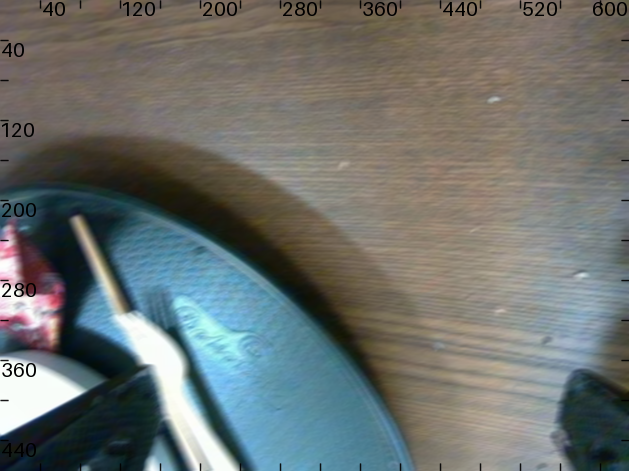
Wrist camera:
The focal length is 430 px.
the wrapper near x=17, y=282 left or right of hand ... Left
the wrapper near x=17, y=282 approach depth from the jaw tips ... 145 mm
